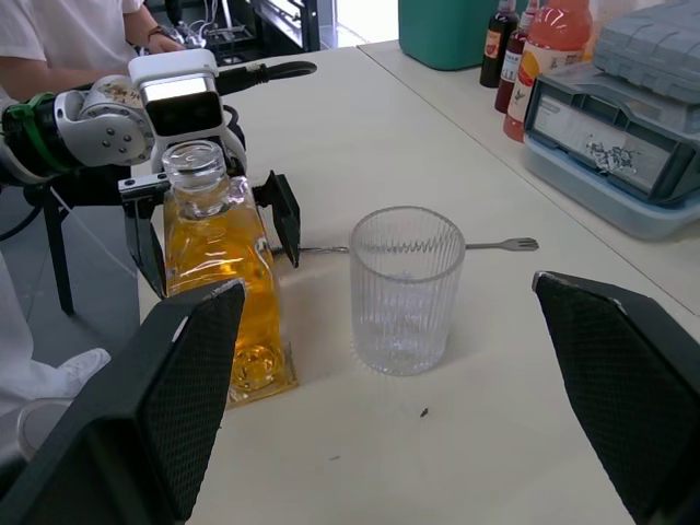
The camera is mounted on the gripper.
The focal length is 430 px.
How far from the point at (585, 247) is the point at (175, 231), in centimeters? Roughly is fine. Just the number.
34
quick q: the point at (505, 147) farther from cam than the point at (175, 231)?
Yes
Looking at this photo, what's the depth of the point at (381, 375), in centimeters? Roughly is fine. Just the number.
29
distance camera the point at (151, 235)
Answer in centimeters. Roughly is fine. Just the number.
30
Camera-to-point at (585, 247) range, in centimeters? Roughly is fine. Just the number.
38
